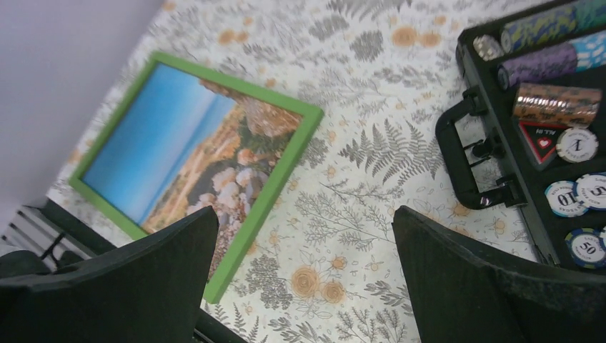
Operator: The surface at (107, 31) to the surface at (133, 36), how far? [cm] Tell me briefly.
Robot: The distance is about 6.1 centimetres.
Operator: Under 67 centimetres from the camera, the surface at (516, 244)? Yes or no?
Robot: yes
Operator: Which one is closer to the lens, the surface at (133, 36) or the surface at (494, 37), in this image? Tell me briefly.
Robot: The surface at (494, 37) is in front.
